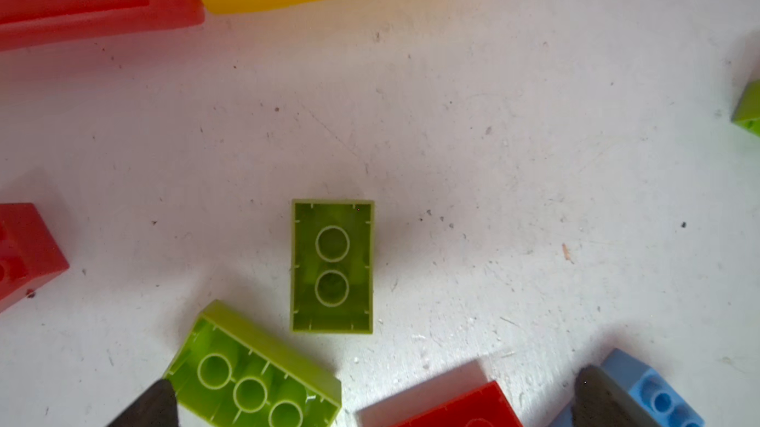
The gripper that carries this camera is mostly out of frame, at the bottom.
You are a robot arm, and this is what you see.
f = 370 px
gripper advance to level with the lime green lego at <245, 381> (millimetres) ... 40
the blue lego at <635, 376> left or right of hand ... right
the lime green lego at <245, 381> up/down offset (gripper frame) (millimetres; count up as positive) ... -41
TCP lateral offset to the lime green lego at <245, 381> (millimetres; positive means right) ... -39
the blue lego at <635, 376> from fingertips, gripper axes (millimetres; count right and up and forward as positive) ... (120, -41, 40)
